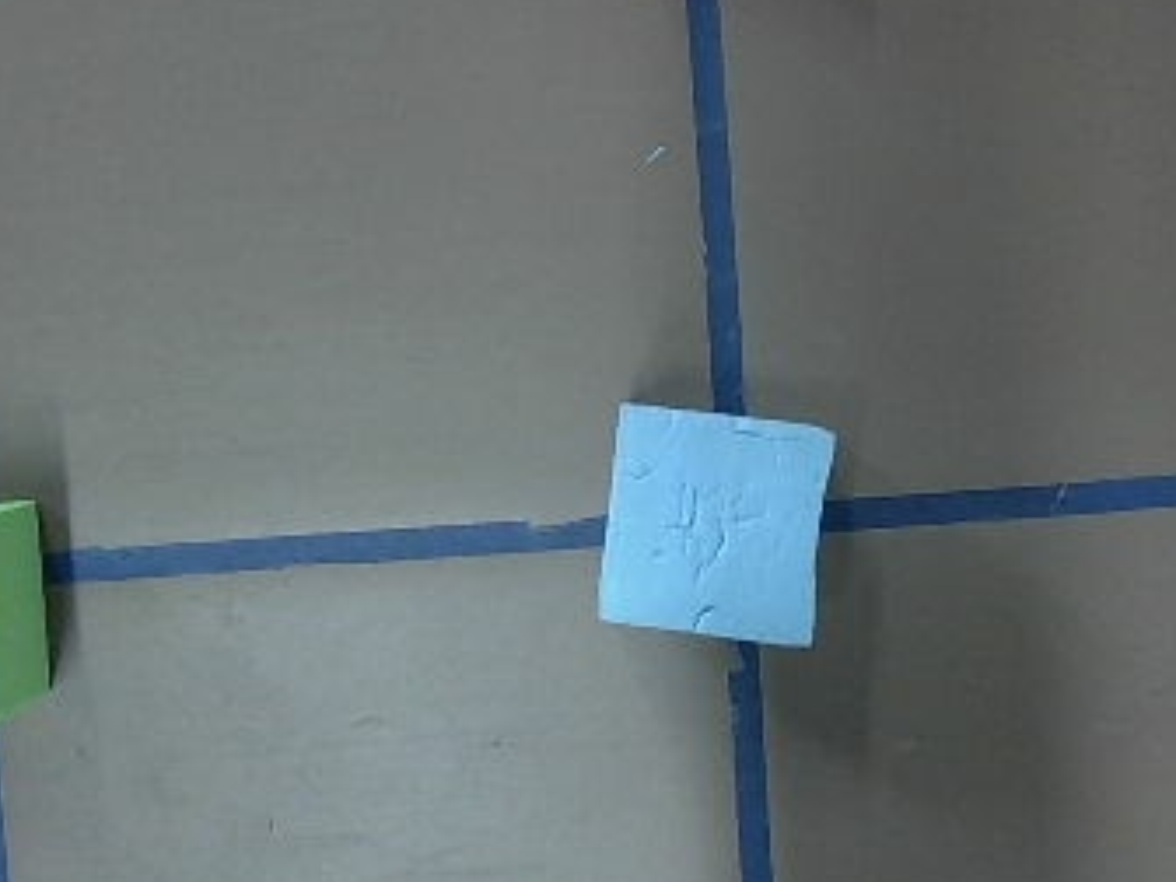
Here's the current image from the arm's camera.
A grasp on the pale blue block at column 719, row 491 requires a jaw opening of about 5.8 cm.
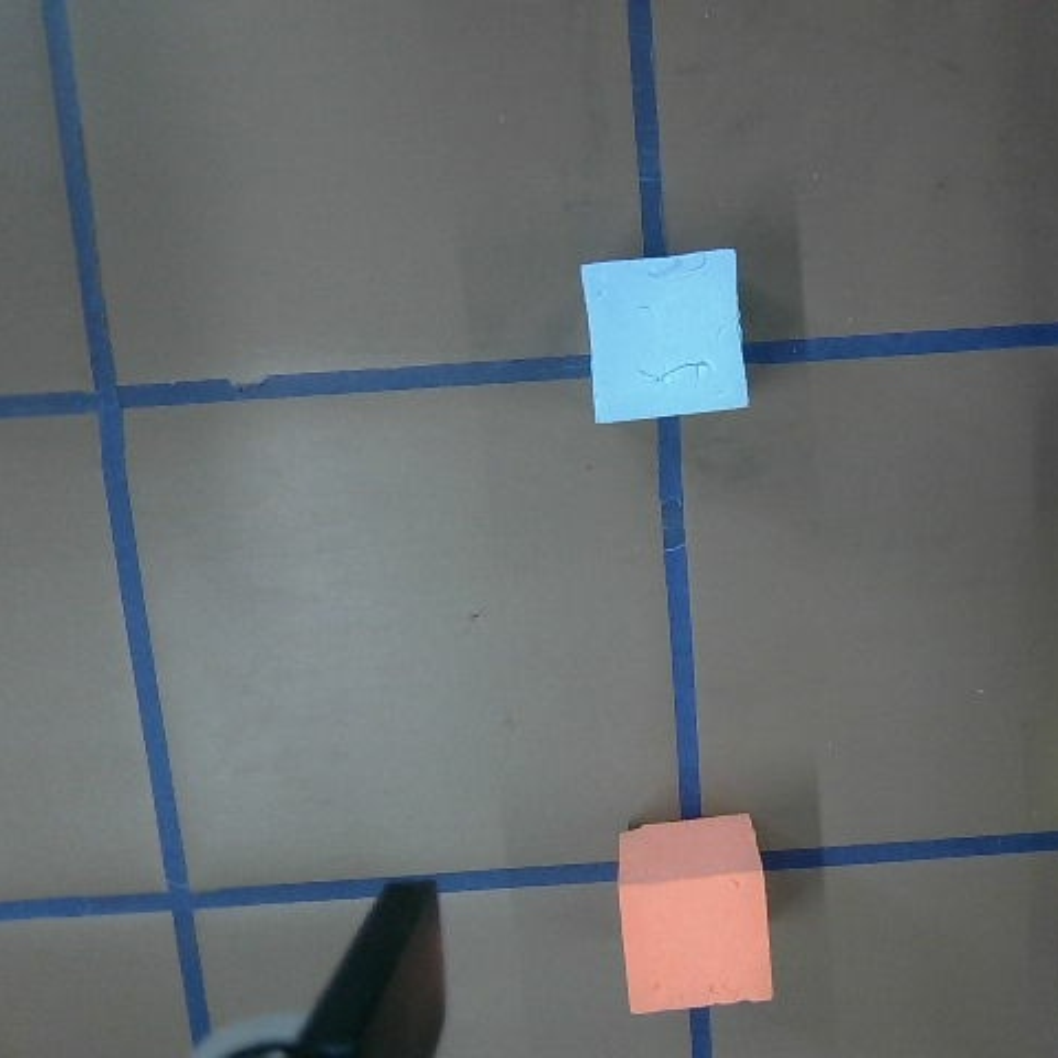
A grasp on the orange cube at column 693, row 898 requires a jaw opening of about 6.0 cm.
